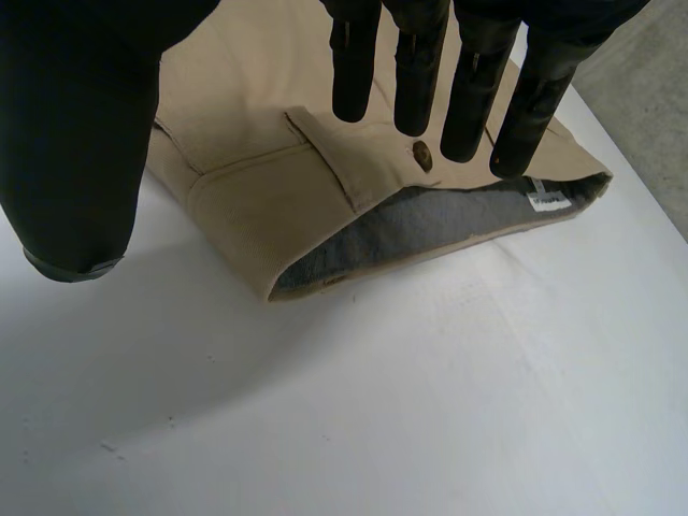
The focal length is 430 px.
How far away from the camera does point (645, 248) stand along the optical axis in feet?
1.518

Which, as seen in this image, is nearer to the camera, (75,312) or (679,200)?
(75,312)

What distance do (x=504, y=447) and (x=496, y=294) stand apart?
86 mm

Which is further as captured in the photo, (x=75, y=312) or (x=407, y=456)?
(x=407, y=456)

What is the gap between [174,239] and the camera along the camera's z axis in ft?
0.485

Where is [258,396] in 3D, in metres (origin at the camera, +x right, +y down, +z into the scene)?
(-0.027, 0.046, 0.137)

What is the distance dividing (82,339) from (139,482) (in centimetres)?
4.2

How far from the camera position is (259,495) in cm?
12.3

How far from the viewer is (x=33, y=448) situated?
0.102 meters

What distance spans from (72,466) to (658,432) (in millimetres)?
331

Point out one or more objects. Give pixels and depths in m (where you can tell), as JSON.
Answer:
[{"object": "grey inner waistband", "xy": [430, 231], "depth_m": 0.226}, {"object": "button", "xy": [424, 158]}]

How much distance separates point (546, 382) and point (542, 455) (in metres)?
0.043

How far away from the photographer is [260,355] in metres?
0.145

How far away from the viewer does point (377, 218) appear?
20.5cm

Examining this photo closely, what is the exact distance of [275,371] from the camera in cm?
14.5

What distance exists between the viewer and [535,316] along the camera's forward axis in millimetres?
258

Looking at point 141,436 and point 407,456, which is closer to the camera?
point 141,436

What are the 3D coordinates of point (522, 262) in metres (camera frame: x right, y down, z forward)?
(0.122, 0.006, 0.283)
